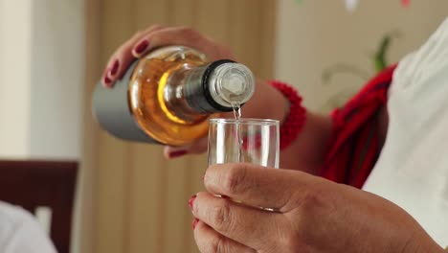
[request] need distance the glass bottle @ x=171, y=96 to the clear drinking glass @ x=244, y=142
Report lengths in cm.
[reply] 16.5 cm
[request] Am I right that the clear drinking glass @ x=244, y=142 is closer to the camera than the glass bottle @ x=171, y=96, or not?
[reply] yes
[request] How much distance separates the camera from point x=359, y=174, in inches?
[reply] 34.7 in
